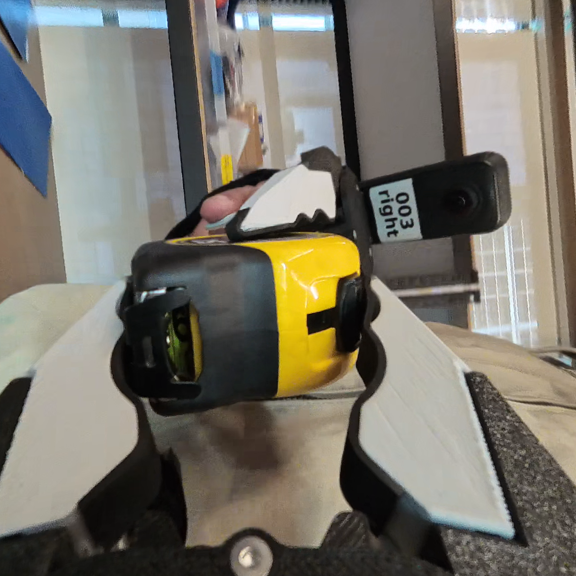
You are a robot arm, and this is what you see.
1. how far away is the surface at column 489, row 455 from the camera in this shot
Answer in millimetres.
The surface at column 489, row 455 sits about 72 mm away.
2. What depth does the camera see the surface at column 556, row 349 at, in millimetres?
The camera is 444 mm from the surface at column 556, row 349.
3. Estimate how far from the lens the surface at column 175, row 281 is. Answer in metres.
Around 0.102 m.
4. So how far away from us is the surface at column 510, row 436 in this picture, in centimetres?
Estimated at 7.6 cm.
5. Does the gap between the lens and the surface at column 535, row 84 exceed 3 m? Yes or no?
no
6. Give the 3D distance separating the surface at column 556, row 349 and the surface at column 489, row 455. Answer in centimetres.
Roughly 45.3 cm in a straight line.
